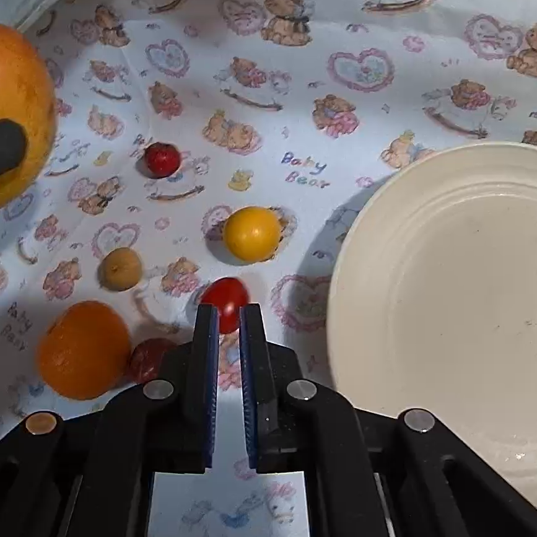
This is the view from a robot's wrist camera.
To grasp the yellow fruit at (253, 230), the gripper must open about 2.9 cm.
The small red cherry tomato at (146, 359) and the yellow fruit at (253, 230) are 8.0 cm apart.
